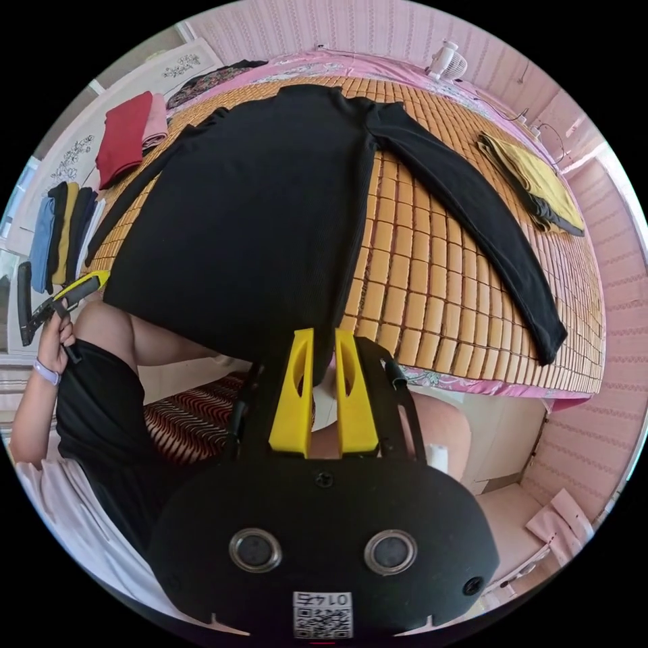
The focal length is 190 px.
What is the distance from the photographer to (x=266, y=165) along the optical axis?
0.656ft

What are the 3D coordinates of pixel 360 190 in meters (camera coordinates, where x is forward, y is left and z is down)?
(0.180, -0.040, -0.159)

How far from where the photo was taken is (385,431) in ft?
0.199

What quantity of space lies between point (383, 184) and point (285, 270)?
162 mm

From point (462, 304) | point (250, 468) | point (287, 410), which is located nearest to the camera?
point (250, 468)

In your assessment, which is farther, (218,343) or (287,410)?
(218,343)

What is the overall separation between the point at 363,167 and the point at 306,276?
6.03 inches

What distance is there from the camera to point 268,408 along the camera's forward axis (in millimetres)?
69

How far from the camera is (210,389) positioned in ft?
1.331

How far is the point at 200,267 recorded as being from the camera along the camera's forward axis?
195 mm

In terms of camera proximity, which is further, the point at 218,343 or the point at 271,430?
the point at 218,343

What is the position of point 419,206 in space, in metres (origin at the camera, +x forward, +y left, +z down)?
(0.183, -0.113, -0.148)

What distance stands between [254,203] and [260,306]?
0.444 ft

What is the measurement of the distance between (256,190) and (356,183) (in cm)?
12.8

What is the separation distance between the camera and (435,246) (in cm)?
17.9

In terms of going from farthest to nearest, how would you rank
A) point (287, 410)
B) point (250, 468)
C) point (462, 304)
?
point (462, 304)
point (287, 410)
point (250, 468)

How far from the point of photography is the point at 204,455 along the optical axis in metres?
0.197

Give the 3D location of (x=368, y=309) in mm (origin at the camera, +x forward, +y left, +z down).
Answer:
(179, -42, -19)

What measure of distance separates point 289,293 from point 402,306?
113 mm

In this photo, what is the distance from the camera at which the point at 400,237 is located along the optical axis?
0.596 ft

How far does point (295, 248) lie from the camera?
0.187 meters

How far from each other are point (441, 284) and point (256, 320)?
200 millimetres
